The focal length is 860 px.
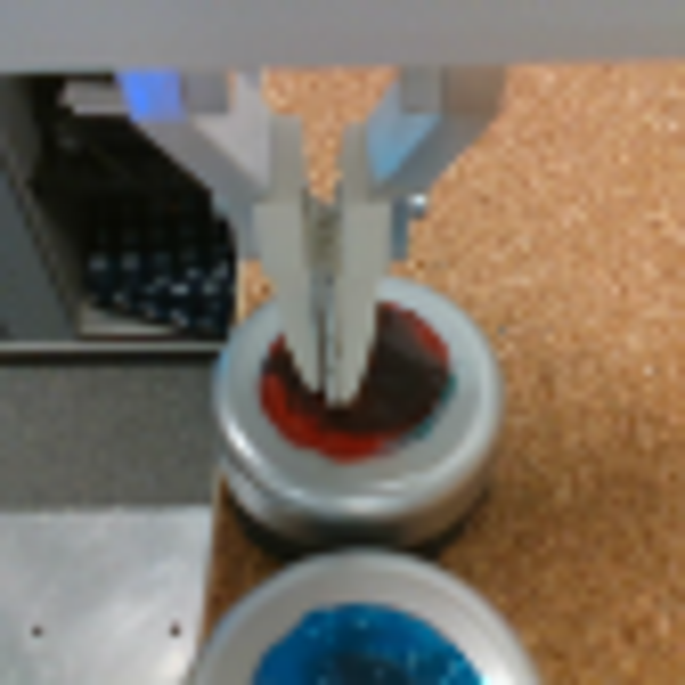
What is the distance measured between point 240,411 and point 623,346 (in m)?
0.12

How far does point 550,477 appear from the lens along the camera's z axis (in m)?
0.22

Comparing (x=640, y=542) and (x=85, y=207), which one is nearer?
(x=640, y=542)

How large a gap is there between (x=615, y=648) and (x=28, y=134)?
5.437 ft

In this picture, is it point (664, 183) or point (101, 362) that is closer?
point (664, 183)

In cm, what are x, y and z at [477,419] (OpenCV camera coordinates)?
(2.8, 1.7, 18.8)

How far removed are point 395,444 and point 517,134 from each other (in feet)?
0.53

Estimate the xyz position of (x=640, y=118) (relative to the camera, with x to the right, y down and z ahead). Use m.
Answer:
(0.102, -0.080, 0.306)

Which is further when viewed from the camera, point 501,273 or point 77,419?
point 77,419

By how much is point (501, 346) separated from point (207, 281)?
68.90 inches

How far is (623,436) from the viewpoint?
0.23 metres

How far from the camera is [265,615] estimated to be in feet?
0.53

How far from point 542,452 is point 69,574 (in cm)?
55.1

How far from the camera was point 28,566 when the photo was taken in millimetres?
684

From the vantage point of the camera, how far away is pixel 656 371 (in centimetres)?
23.9

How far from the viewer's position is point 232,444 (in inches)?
7.49

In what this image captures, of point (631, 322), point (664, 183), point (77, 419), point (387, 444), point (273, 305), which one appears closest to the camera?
point (387, 444)

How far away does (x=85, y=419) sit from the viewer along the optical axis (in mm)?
1919

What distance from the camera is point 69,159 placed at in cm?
174.6

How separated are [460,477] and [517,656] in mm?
40

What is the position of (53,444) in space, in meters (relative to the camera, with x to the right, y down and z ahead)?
(-0.650, 0.221, 1.884)

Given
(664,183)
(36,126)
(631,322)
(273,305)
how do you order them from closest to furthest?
(273,305) < (631,322) < (664,183) < (36,126)

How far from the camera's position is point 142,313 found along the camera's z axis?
6.491 ft
